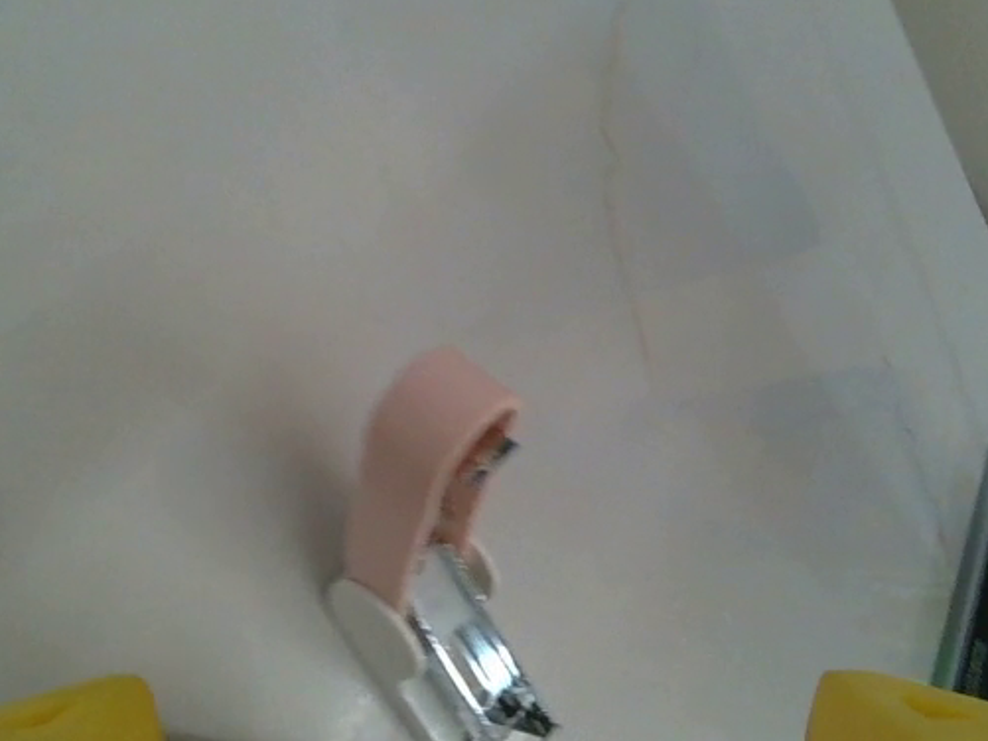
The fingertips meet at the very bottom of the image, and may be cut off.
Work out how far the gripper fingertips are from the stapler at pixel (430, 592). Answer in a sentence. Answer: From the fingertips, the distance to the stapler at pixel (430, 592) comes to 6.8 centimeters.
